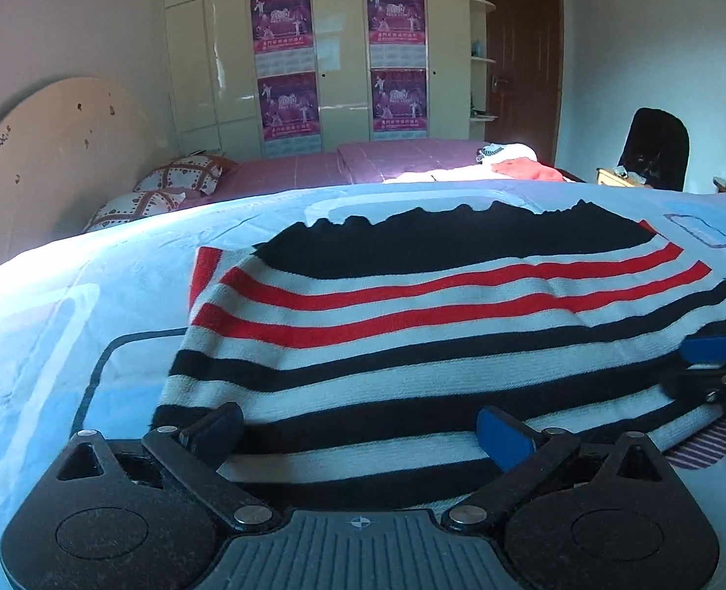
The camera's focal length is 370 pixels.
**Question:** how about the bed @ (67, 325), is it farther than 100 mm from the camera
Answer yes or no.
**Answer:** Yes

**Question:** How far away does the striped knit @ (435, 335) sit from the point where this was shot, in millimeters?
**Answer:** Roughly 198 mm.

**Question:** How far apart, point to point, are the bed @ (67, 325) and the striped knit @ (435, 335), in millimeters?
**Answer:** 299 mm

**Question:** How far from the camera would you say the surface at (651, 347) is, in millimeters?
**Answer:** 177 mm from the camera.

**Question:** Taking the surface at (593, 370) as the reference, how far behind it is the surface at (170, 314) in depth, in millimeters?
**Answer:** The gap is 85 mm.

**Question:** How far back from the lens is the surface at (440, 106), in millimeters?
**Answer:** Looks like 2305 mm.

